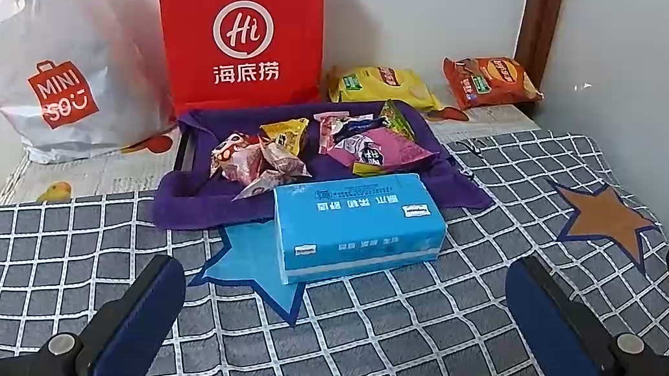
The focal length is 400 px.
The range from the camera to the red paper bag is 51.7 cm.
The breadth of the blue tissue pack is about 9.3 cm.
Physically, the blue tissue pack is about 15.6 cm in length.
The straight-line distance between the blue tissue pack at x=359, y=225 and the red paper bag at x=243, y=21 is 32.9 cm.
The camera sees the purple-lined snack tray at a depth of 39.5 cm.
